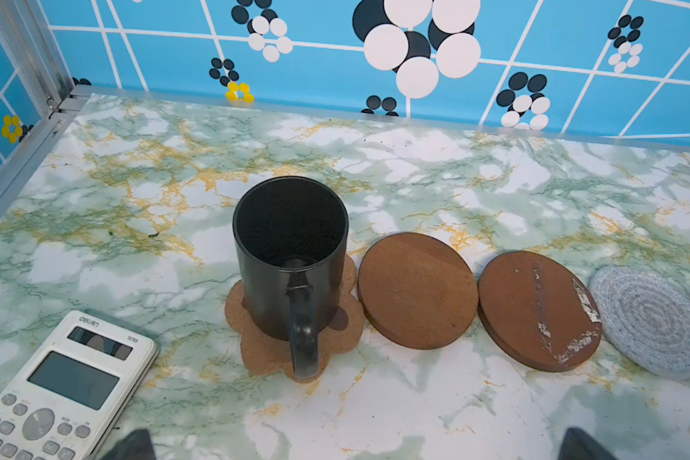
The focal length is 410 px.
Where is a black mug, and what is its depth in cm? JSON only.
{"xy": [289, 222], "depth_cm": 33.6}
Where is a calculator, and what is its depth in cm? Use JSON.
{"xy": [31, 443], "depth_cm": 26.7}
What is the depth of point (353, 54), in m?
0.53
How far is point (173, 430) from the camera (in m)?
0.29
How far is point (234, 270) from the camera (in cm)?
37.9
